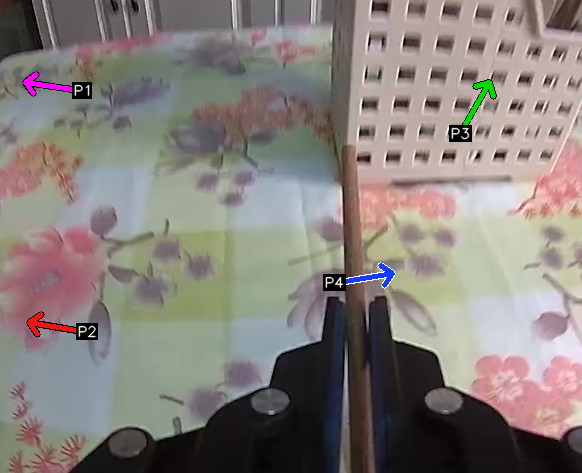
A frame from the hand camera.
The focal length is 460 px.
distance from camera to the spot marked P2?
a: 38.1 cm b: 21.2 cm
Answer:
b
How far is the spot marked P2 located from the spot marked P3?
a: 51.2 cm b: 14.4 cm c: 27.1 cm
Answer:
c
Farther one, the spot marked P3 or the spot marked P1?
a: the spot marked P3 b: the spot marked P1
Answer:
b
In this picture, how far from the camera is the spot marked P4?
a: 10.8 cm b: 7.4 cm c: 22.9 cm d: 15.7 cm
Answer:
c
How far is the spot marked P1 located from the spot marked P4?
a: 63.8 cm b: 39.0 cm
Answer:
b
